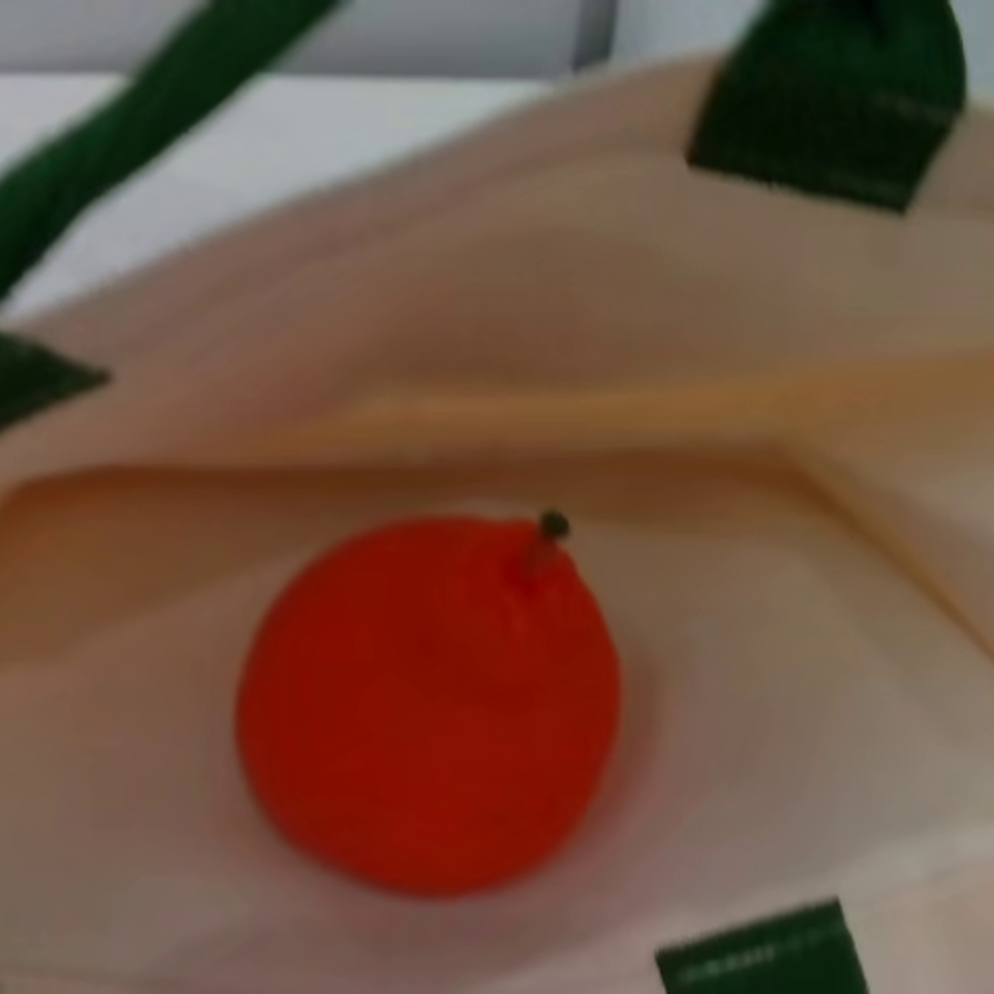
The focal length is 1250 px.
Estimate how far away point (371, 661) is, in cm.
26.3
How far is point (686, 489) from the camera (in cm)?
37.8
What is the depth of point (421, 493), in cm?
37.7
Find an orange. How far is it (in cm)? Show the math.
Position in the image: (427, 705)
Edge pixels: (237, 706), (620, 706)
Span in pixels = 620 - 237 = 383 px
Physical span ≈ 8.5 cm
Depth = focal length · physical span / span in pixels = 1250 · 8.5 / 383 = 27.7 cm
